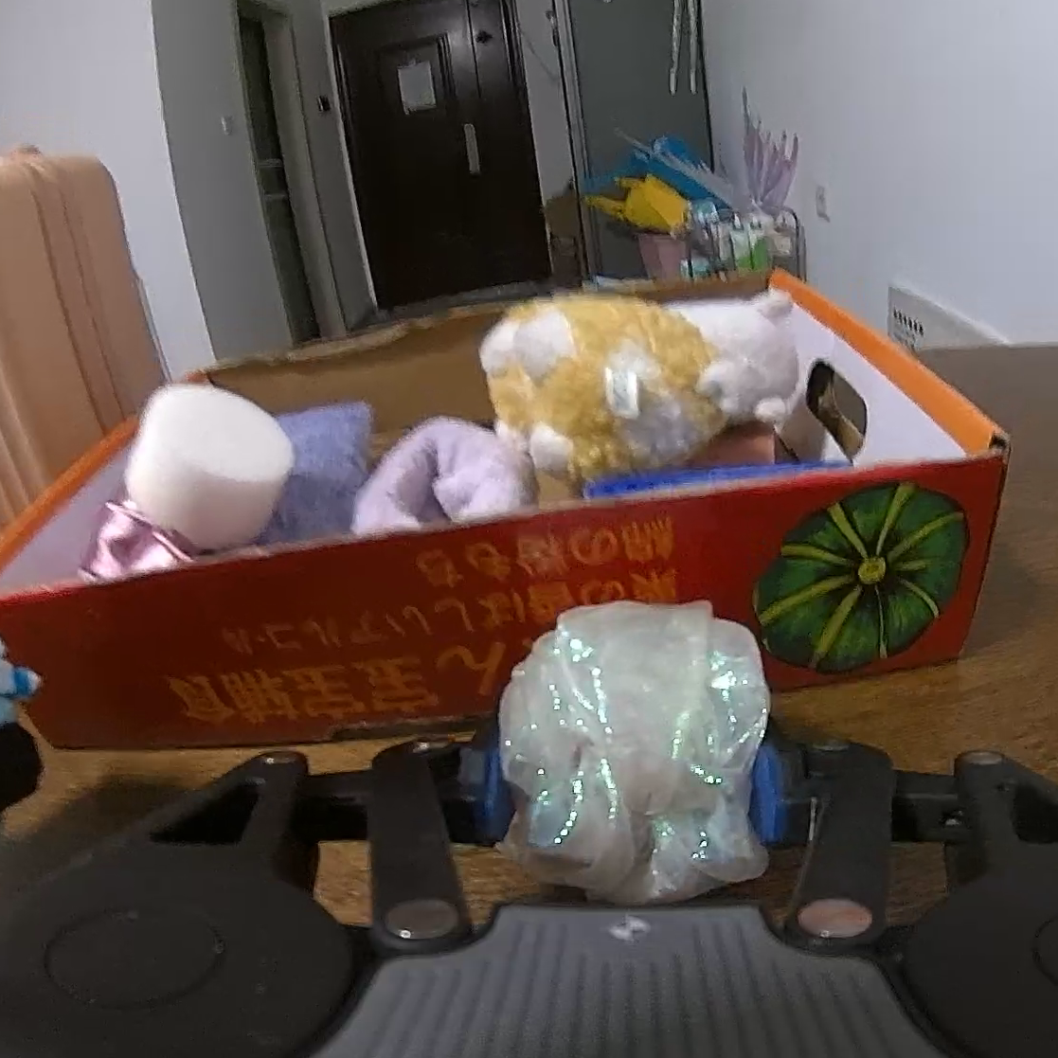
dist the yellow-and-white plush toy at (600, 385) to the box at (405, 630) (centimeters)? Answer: 7.7 centimeters
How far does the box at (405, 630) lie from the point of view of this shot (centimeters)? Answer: 16.7 centimeters
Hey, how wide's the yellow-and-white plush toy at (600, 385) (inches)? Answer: 1.8 inches
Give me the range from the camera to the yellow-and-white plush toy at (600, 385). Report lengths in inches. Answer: 6.8 inches
